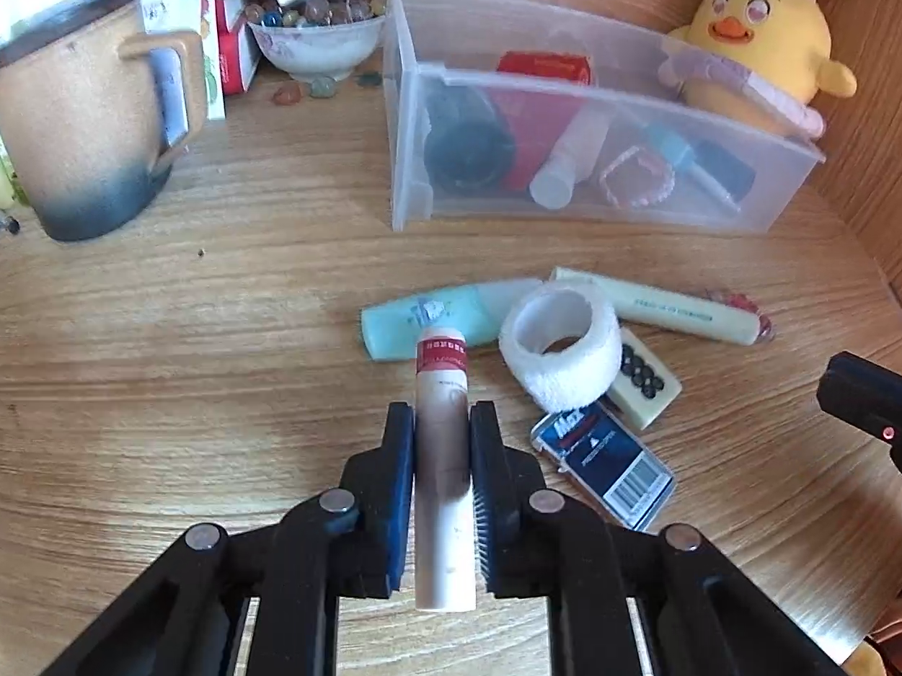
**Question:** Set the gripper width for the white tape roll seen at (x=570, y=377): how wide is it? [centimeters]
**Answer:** Best guess: 3.7 cm.

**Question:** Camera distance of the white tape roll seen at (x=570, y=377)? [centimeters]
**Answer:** Estimated at 12.7 cm.

